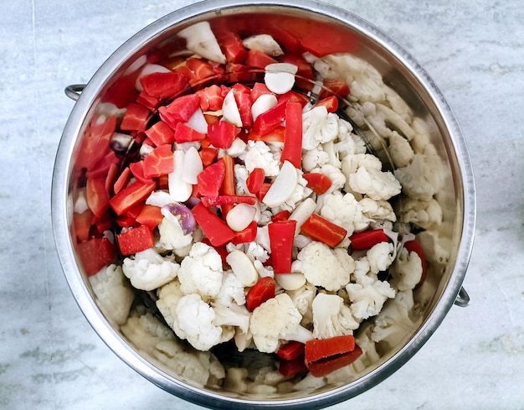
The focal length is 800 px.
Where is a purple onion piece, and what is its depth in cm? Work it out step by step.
Position in the image: (182, 216)
Edge pixels: (170, 204), (194, 229)
Span in the image = √((194 − 170)² + (229 − 204)²) = 35 px
True span ≈ 2.2 cm
Depth = focal length × true span / span in the image = 800 × 2.2 / 35 = 50.3 cm
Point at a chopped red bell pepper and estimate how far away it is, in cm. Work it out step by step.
Position in the image: (293, 135)
Edge pixels: (293, 102), (295, 167)
Span in the image = √((295 − 293)² + (167 − 102)²) = 65 px
True span ≈ 4.1 cm
Depth = focal length × true span / span in the image = 800 × 4.1 / 65 = 50.5 cm
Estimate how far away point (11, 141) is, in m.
0.567
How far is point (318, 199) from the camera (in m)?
0.525
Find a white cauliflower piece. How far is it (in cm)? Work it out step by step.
Position in the image: (277, 324)
Edge pixels: (252, 334), (300, 315)
Span in the image = √((300 − 252)² + (334 − 315)²) = 52 px
True span ≈ 3.2 cm
Depth = focal length × true span / span in the image = 800 × 3.2 / 52 = 49.2 cm
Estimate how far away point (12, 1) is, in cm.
56.9
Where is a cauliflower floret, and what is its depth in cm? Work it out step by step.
Position in the image: (324, 266)
Edge pixels: (296, 256), (349, 274)
Span in the image = √((349 − 296)² + (274 − 256)²) = 56 px
True span ≈ 3.5 cm
Depth = focal length × true span / span in the image = 800 × 3.5 / 56 = 50.0 cm
